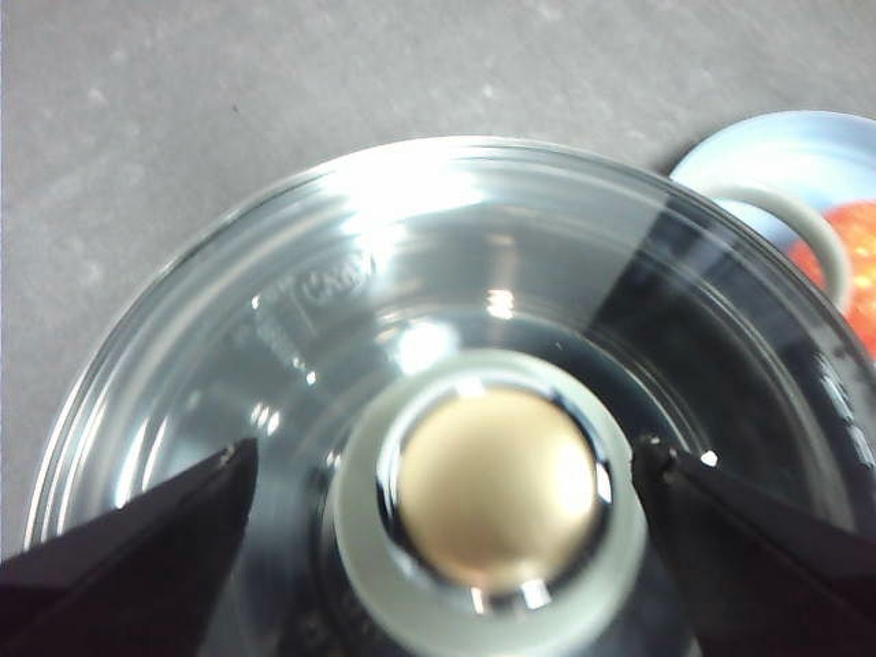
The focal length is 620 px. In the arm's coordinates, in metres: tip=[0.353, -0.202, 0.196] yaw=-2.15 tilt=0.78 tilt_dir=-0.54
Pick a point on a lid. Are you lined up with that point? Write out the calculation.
Lid: pixel (408, 279)
Spot straight below the gripper: (448, 455)
Gap right in the image ≈ -0.018 m
Gap up in the image ≈ 0.083 m
Image right, in the arm's axes = (cos(yaw), sin(yaw)) = (cos(-2.15), sin(-2.15)) = (-0.547, -0.837)
Image up, in the arm's axes = (-sin(yaw), cos(yaw)) = (0.837, -0.547)
Move = gap right × image right + gap up × image up = -0.018 × (-0.547, -0.837) + 0.083 × (0.837, -0.547) = (0.079, -0.030) m
Goal = tip + move = (0.353, -0.202) + (0.079, -0.030) = (0.432, -0.232) m
Length of the move = √(0.079² + (-0.030)²) = 0.085 m
Lined up (within 0.02 m)? 0.085 ≥ 0.02, so no
